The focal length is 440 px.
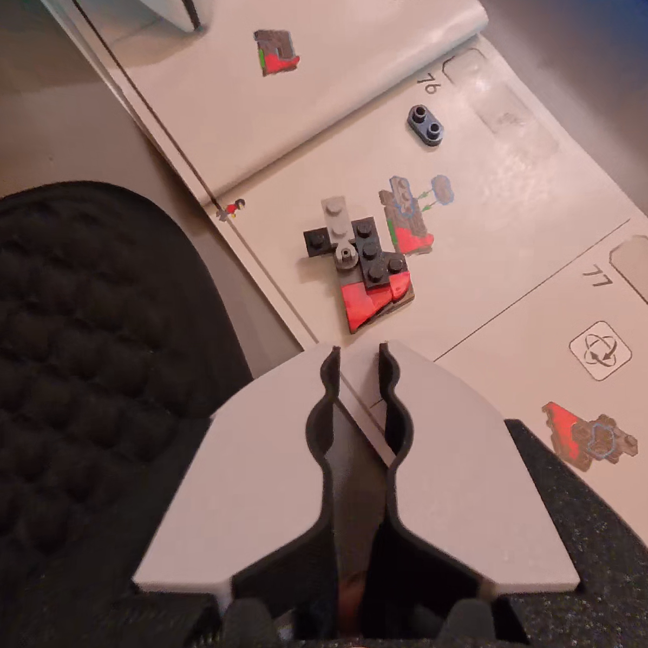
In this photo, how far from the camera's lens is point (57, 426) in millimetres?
133

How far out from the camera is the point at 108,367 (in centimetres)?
13.8

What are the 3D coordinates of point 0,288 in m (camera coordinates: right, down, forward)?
(-0.100, -0.009, 0.151)

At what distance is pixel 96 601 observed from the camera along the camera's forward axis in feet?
0.198

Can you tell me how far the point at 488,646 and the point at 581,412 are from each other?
0.356 ft

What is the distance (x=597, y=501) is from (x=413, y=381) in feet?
0.151

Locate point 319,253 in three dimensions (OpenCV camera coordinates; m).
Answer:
(0.000, -0.022, 0.153)

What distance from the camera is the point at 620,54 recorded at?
0.568 ft

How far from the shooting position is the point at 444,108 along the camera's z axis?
0.173m

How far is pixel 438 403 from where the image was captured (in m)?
0.094

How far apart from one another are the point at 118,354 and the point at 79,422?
23 millimetres

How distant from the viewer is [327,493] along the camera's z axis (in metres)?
0.075

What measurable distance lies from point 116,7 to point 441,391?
0.676ft

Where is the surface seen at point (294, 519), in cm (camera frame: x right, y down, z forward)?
(-0.4, 3.3, 7.0)

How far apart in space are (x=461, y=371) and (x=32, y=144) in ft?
0.600

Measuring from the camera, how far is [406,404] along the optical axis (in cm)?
9.5

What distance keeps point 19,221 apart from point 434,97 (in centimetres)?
15.2

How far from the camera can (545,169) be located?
0.161m
